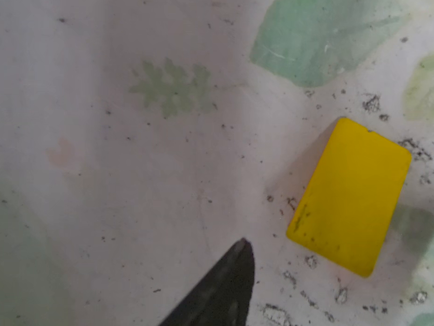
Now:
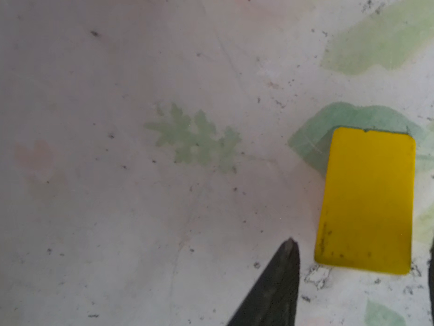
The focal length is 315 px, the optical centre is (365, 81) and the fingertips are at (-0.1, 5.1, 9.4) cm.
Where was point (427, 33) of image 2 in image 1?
out of view
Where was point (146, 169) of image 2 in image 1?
[145, 134]
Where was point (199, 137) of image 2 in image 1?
[175, 85]
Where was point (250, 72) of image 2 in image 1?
[192, 0]
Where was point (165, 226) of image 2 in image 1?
[180, 185]
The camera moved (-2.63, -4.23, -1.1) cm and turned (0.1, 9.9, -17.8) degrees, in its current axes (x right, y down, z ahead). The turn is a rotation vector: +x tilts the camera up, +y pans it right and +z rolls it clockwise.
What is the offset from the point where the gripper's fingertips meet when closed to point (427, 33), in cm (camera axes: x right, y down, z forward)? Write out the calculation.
Same point in image 1: out of view, so can't triangulate
Depth by eye ≈ 10.0 cm
Right of the camera = (x − centre x) × depth / focal length = (427 − 365) × 10.0 / 315 = 2.0 cm
Down from the camera = (y − centre y) × depth / focal length = (33 − 81) × 10.0 / 315 = -1.5 cm
From the fingertips = (right, down, depth) − fingertips = (2.0, -1.5, 10.0) − (-0.1, 5.1, 9.4) = (2.1, -6.6, 0.6) cm
Is that point where the fingertips would close? no
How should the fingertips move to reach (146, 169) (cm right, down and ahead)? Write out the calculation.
Same point in image 1: (145, 134)
Lens distortion: small
Corrected for the turn = (145, 134) rotated by (-0.1, -9.9, 17.8) degrees = (45, 53)
Disparity in y = 53 − 169 = -116 px
Pixels from centre = 53 − 81 = -28 px
Depth = (focal length × move down − pixels from centre × move ahead) / disparity = (315 × (-4.23) − (-28) × (-1.1)) / (-116) = (-1332.45 − 30.8) / (-116) = -1363.25 / (-116) = 11.8 cm
Right of the camera ≈ -8.3 cm
Down from the camera ≈ 3.1 cm
From the fingertips = (right, down, depth) − fingertips = (-8.3, 3.1, 11.8) − (-0.1, 5.1, 9.4) = (-8.2, -2.0, 2.4) cm
Is that point where the fingertips would close? no
